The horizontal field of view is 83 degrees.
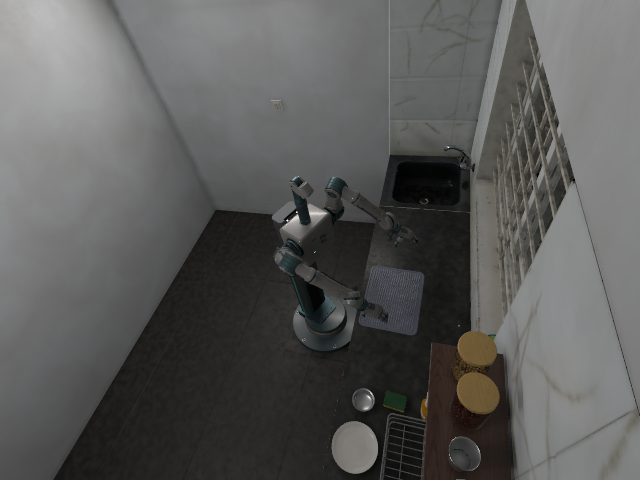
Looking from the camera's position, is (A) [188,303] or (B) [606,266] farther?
(A) [188,303]

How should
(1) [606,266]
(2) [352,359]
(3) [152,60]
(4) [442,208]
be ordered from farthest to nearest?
(3) [152,60]
(4) [442,208]
(2) [352,359]
(1) [606,266]

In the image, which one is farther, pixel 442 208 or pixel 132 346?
pixel 132 346

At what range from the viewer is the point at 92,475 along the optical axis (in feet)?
7.879

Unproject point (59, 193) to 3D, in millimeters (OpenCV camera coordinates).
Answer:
(-1641, -293, 2267)

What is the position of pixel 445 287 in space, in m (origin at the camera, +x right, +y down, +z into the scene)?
(0.700, 0.265, 2.007)

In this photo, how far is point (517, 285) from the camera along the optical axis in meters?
1.415

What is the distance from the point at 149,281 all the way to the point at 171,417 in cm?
113.1

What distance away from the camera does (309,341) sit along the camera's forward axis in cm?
275.1

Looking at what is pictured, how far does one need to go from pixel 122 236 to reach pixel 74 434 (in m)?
1.436

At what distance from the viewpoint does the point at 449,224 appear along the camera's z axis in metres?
2.298

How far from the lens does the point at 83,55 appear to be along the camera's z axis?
2329 mm

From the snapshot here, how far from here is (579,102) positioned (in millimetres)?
765

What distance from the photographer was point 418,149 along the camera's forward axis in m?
2.748

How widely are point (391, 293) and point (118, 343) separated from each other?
2.216 metres

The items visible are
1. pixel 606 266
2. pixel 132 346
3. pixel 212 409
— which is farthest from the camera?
pixel 132 346

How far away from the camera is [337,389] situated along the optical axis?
99.73 inches

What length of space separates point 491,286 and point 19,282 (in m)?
2.608

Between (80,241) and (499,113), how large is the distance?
271.9 centimetres

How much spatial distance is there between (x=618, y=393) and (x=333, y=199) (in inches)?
58.88

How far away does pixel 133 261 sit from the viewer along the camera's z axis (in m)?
2.909

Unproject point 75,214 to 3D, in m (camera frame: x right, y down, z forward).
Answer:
(-1.620, -0.169, 2.385)

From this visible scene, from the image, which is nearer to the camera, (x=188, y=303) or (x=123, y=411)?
(x=123, y=411)
